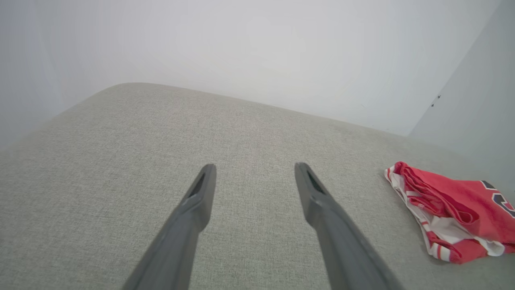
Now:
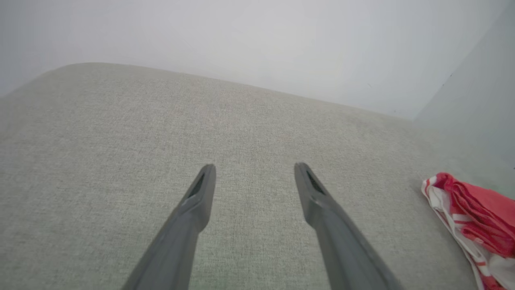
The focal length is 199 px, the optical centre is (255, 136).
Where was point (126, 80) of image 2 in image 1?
[168, 95]
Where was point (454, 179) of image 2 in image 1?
[406, 165]
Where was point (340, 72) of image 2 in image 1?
[336, 95]
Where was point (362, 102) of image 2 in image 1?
[357, 121]
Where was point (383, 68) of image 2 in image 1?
[373, 92]
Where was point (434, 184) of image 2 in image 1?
[394, 171]
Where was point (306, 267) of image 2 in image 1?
[290, 208]
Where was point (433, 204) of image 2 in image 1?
[393, 185]
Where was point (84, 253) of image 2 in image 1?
[154, 186]
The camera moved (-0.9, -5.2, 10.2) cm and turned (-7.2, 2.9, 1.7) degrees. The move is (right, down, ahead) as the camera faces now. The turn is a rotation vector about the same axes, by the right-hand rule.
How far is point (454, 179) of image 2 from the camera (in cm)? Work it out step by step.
In image 1: (406, 165)
Lens distortion: too large to triangulate
Estimated depth: about 23.0 cm
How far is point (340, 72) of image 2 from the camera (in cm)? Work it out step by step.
In image 1: (336, 95)
Lens distortion: small
Without the rotation = (336, 95) rotated by (7.2, -2.9, -1.7) degrees = (325, 67)
Shift in x = 325 - 340 = -15 px
Pixels from centre = 325 - 255 = 70 px
Depth = (focal length * move right - pixels from centre * move ahead) / shift = (199 * (-0.9) - 70 * 10.2) / (-15) = (-179.1 - 714) / (-15) = -893.1 / (-15) = 59.5 cm
